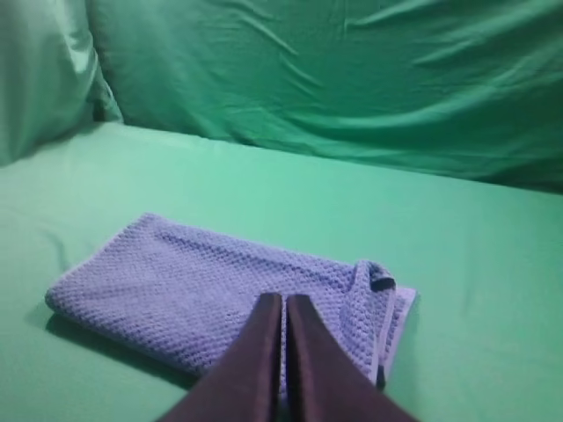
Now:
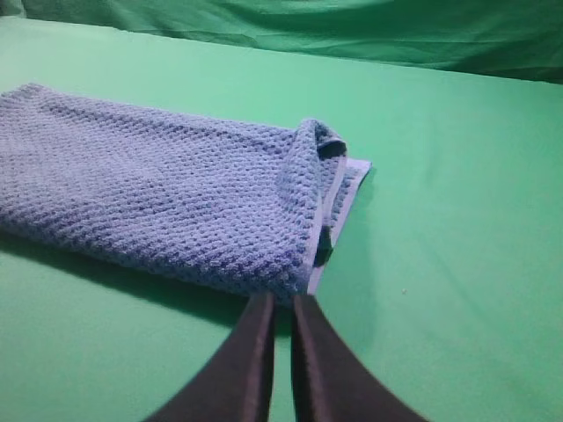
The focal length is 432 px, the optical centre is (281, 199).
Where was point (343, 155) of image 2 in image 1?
[392, 288]
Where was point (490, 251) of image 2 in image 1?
[513, 385]
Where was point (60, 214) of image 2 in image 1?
[185, 346]
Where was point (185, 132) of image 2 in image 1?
[267, 265]
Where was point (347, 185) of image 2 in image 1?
[397, 317]
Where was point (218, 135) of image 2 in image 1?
[293, 270]
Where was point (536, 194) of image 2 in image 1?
[556, 327]
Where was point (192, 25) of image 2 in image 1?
[260, 134]
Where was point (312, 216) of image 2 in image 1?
[370, 362]
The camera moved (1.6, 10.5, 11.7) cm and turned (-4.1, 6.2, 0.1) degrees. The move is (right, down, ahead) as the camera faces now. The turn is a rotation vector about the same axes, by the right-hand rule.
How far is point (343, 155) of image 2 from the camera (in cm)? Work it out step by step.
Match in image 1: (392, 288)
Lens distortion: small
With the camera's turn undone = (392, 288) rotated by (4.1, -6.2, -0.1) degrees = (342, 254)
Shift in y = 254 - 155 = 99 px
Pixels from centre = 254 - 199 = 55 px
Depth = (focal length * move down - pixels from centre * move ahead) / shift = (432 * 10.5 - 55 * 11.7) / 99 = (4536 - 643.5) / 99 = 3892.5 / 99 = 39.3 cm
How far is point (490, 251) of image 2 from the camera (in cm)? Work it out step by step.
Match in image 1: (513, 385)
Lens distortion: small
With the camera's turn undone = (513, 385) rotated by (4.1, -6.2, -0.1) degrees = (451, 341)
Shift in y = 341 - 251 = 90 px
Pixels from centre = 341 - 199 = 142 px
Depth = (focal length * move down - pixels from centre * move ahead) / shift = (432 * 10.5 - 142 * 11.7) / 90 = (4536 - 1661.4) / 90 = 2874.6 / 90 = 31.9 cm
